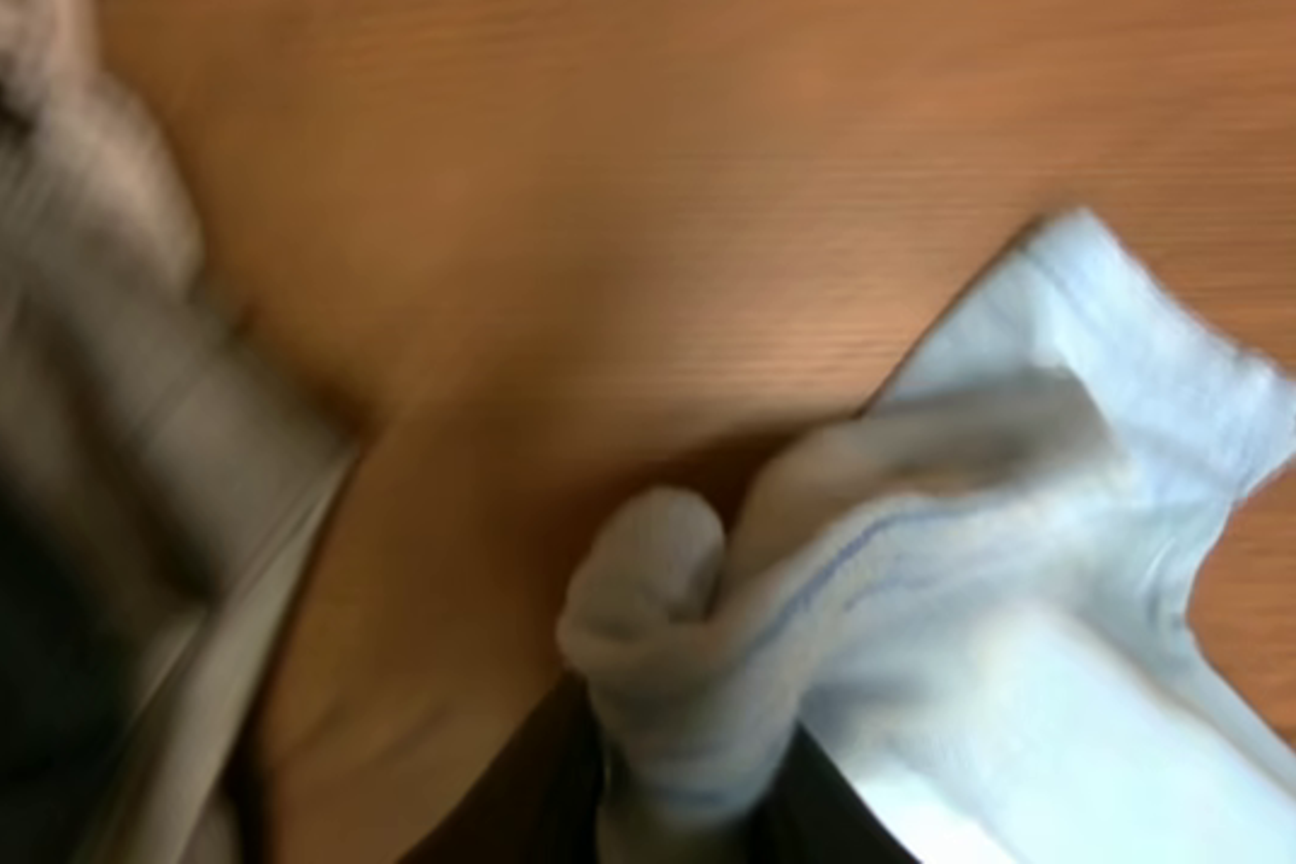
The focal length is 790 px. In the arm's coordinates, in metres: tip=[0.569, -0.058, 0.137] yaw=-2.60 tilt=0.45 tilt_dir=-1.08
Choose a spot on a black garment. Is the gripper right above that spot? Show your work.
Black garment: pixel (10, 660)
Where the gripper would land: (654, 541)
Gap right in the picture ≈ -0.108 m
Gap up in the picture ≈ -0.005 m
Picture right, in the arm's axes = (cos(yaw), sin(yaw)) = (cos(-2.60), sin(-2.60)) = (-0.857, -0.516)
Picture up, in the arm's axes = (-sin(yaw), cos(yaw)) = (0.516, -0.857)
Move = gap right × picture right + gap up × picture up = -0.108 × (-0.857, -0.516) + (-0.005) × (0.516, -0.857) = (0.090, 0.060) m
Target = tip + move = (0.569, -0.058) + (0.090, 0.060) = (0.659, 0.002) m
Length of the move = √(0.090² + 0.060²) = 0.108 m
Lined up (within 0.02 m)? 0.108 ≥ 0.02, so no
